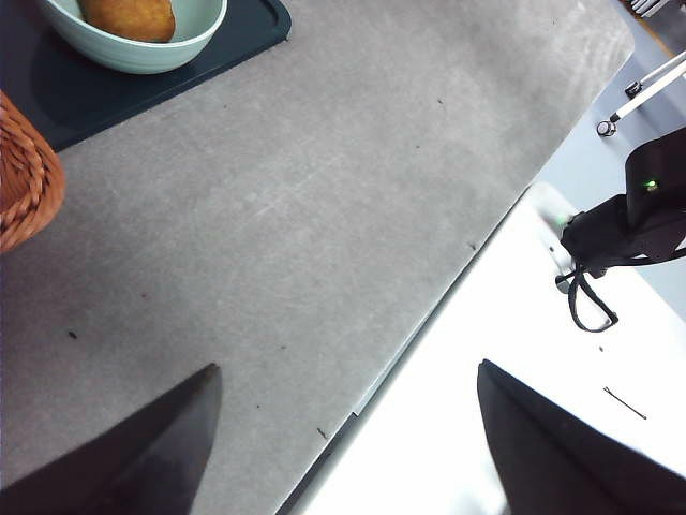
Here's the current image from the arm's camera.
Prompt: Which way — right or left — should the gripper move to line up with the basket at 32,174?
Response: Left.

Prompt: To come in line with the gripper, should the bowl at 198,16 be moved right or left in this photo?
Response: Right.

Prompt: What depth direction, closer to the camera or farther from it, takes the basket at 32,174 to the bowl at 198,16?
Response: Farther.

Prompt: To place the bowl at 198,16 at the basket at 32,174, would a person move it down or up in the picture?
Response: Down.

